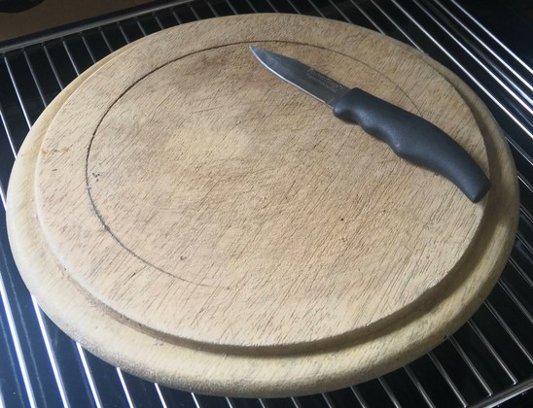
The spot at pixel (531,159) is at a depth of 69.2 centimeters.
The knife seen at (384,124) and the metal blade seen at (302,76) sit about 7.2 centimeters from each other.
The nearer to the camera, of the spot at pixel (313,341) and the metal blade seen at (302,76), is the spot at pixel (313,341).
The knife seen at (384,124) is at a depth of 60.8 centimeters.
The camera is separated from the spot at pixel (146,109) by 63.6 centimeters.
